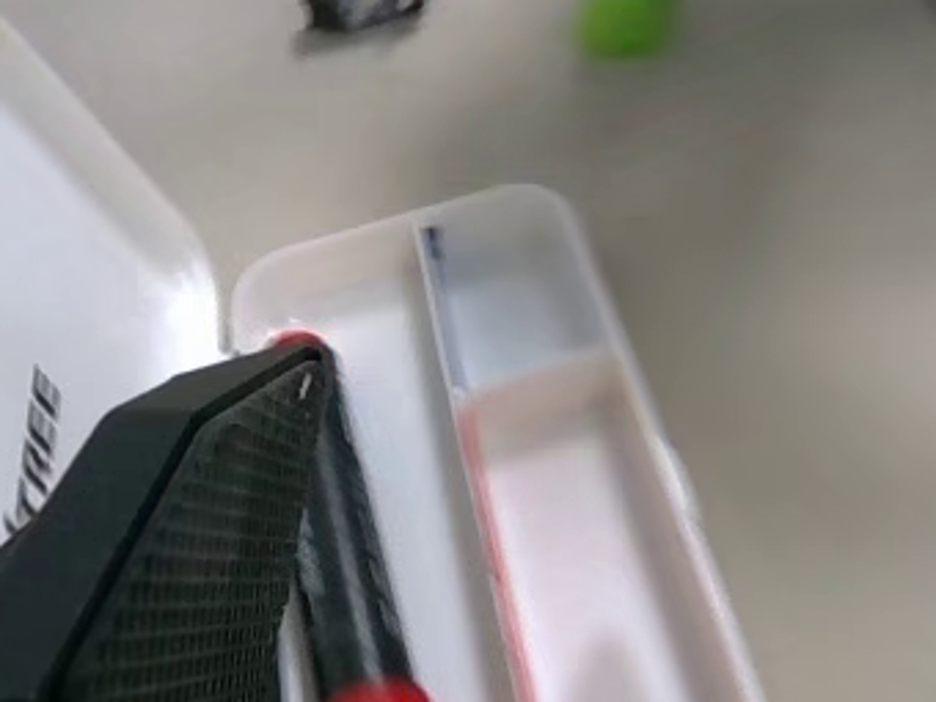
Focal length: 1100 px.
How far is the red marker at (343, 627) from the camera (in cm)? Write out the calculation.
True size ~ 1.5 cm
Opposite edges: (309, 635), (395, 616)
Size in pixels = sqrt((395 - 309)**2 + (635 - 616)**2) = 88 px
Distance from the camera = focal length * true size / size in pixels = 1100 * 1.5 / 88 = 18.8 cm
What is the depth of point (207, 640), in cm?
7.3
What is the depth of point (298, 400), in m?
0.10
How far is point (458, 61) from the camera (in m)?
0.34
